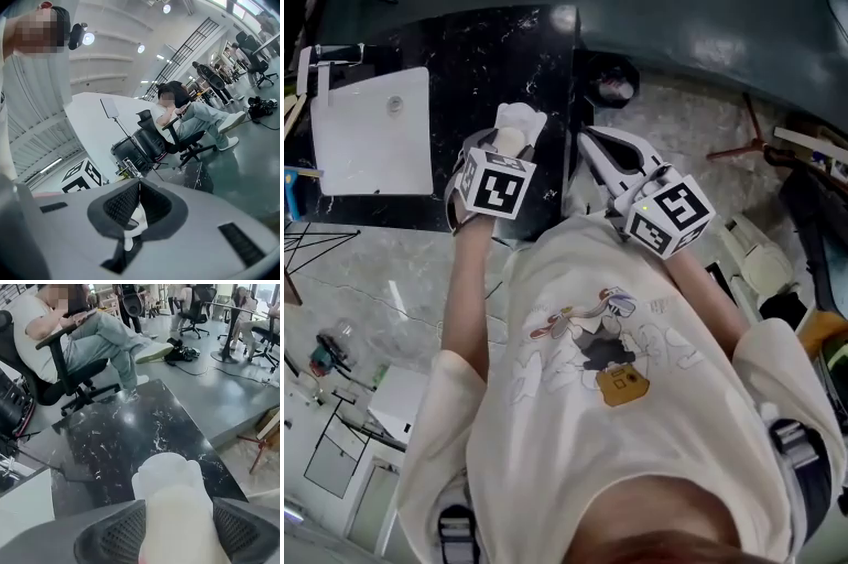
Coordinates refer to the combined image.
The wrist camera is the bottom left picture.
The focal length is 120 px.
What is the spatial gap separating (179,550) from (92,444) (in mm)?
211

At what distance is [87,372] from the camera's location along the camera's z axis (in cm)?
81.3

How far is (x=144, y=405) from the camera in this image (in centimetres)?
25.3

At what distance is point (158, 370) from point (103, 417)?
4.394 ft

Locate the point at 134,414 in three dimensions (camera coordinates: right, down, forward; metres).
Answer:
(-0.012, -0.020, 0.246)

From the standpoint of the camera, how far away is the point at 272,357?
117.9 centimetres

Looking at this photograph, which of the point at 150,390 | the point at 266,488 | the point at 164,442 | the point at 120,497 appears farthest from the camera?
the point at 266,488

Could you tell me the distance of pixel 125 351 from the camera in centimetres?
84.6

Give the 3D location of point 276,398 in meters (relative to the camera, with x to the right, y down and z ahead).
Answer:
(1.486, -0.366, 0.810)

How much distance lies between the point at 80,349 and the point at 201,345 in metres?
1.960

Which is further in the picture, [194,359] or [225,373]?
[194,359]

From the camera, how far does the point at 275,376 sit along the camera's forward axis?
41.11 inches

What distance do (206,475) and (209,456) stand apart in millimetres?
31

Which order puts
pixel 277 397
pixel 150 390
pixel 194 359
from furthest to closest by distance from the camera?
pixel 194 359
pixel 277 397
pixel 150 390

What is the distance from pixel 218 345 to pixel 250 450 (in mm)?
1995

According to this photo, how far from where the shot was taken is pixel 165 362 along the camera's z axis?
1.508 meters

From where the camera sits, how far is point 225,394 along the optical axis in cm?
97.1

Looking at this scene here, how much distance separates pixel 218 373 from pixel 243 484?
49.07 inches

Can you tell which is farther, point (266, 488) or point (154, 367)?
point (154, 367)

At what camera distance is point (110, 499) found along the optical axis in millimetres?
158

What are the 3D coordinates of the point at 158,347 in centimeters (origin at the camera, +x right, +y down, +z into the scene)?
(9.2, -50.7, 74.7)

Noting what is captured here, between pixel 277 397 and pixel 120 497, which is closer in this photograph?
pixel 120 497

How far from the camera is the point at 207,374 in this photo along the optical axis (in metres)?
1.203
